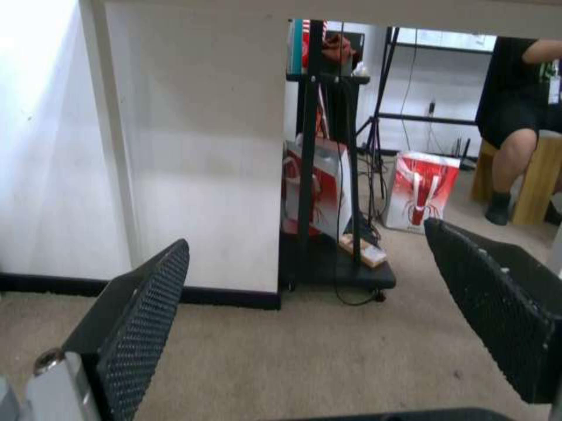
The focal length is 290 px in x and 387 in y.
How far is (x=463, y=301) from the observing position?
10.1 cm

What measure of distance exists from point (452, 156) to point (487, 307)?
3242mm

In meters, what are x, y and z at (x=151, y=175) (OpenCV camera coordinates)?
(-0.384, -0.089, 0.834)

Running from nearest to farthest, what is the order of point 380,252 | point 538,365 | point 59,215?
point 538,365, point 59,215, point 380,252

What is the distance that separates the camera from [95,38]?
680 millimetres

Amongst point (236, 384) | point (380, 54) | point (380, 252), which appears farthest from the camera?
point (380, 54)

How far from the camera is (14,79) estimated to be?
29.87 inches

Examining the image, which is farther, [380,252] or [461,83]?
[461,83]

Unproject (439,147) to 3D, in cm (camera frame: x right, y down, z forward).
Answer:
(156.0, -51.5, 281.5)

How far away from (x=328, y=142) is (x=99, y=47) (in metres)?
0.776

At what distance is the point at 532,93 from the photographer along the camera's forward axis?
158.6cm

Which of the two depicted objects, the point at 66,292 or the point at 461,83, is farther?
the point at 461,83

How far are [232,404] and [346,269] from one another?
53.5 cm

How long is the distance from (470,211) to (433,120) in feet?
3.391

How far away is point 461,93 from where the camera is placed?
273.9 centimetres

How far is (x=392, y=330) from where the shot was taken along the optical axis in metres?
0.936

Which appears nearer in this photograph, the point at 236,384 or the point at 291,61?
the point at 236,384

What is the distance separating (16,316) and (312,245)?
0.996 metres

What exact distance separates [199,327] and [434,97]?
9.136ft

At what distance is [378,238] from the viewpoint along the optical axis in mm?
1264

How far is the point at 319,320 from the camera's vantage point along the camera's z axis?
948mm

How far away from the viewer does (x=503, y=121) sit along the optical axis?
61.79 inches

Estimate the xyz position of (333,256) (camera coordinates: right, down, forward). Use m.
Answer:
(0.197, 0.118, 1.105)
